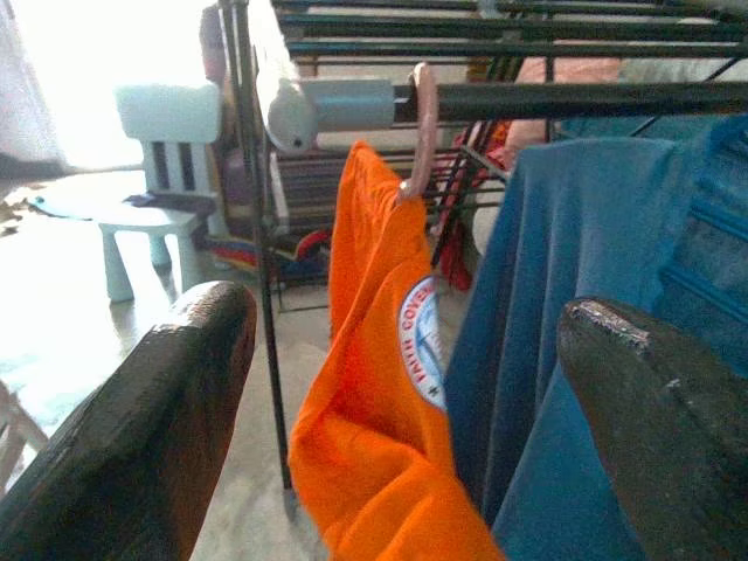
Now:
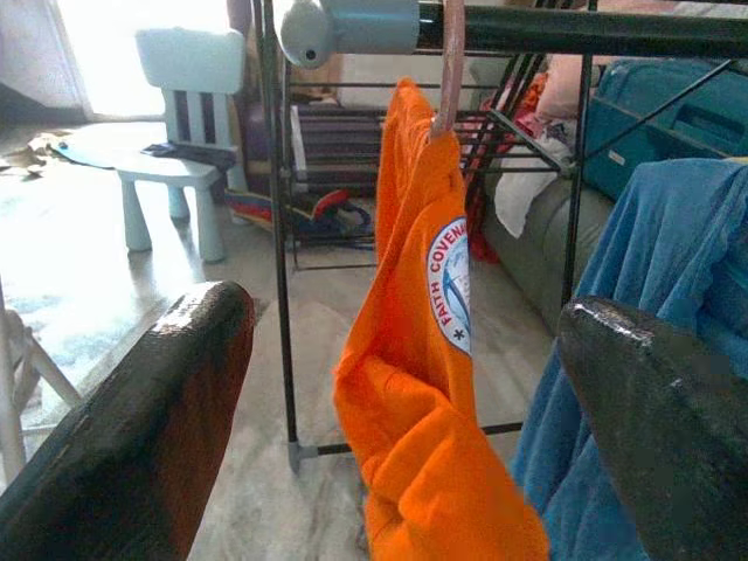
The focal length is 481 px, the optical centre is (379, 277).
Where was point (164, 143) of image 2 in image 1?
[143, 193]
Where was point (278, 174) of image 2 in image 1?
[260, 222]
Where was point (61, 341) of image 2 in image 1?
[43, 402]
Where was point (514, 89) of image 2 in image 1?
[484, 125]
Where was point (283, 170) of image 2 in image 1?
[265, 218]
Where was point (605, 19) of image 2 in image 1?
[561, 88]
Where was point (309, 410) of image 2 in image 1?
hidden
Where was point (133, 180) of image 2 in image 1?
[114, 231]
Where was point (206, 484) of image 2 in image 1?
on the gripper
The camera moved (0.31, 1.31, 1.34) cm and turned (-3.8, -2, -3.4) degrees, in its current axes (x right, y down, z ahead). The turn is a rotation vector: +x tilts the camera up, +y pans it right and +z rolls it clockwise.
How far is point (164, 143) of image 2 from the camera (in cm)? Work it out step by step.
Match in image 1: (143, 193)
Lens distortion: small
With the camera's turn undone = (143, 193) rotated by (3.8, 2, 3.4) degrees = (166, 148)
Disparity in y = 148 - 143 = 5 px, too small to triangulate
Depth ≈ 151.7 cm
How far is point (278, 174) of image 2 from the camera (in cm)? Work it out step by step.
Match in image 1: (260, 222)
Lens distortion: small
With the camera's turn undone = (260, 222) rotated by (3.8, 2, 3.4) degrees = (281, 183)
Disparity in y = 183 - 174 = 9 px, too small to triangulate
Depth ≈ 78.1 cm
